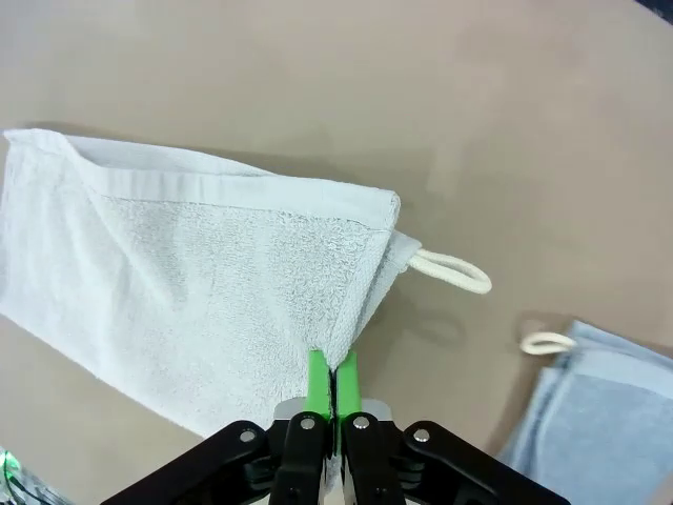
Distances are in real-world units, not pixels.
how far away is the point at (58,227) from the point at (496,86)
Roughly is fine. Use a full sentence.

The estimated distance from the point at (58,227) to the point at (496,86) is 0.31 m.

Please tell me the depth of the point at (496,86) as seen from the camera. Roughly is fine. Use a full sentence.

The range from the camera to the point at (496,86) is 0.19 m.

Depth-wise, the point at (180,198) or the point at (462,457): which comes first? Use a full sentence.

Of the point at (180,198) and the point at (462,457), the camera is closer to the point at (462,457).

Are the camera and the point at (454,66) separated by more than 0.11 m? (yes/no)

yes

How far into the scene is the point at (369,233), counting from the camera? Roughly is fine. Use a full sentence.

The point at (369,233) lies at roughly 0.15 m from the camera.

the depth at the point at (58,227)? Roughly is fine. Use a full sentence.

The z-distance from the camera to the point at (58,227) is 0.23 m.

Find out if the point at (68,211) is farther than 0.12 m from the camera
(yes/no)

yes

